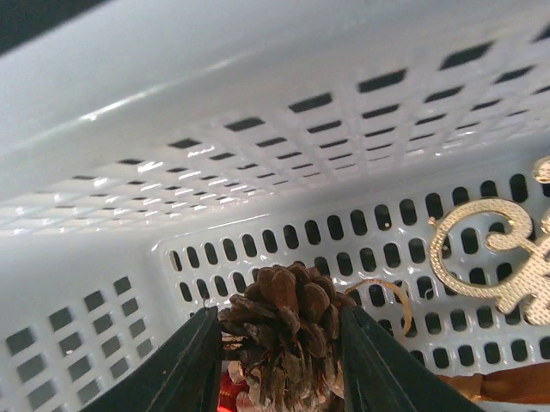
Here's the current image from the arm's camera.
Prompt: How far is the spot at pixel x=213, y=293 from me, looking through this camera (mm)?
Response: 154 mm.

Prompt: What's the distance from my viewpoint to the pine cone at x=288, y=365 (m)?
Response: 0.09 m.

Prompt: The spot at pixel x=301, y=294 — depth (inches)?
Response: 4 in.

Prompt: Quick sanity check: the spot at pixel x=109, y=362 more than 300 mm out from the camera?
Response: Nope.

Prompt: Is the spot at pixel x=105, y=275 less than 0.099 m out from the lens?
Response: Nope.

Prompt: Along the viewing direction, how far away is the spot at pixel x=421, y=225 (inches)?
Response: 5 in.

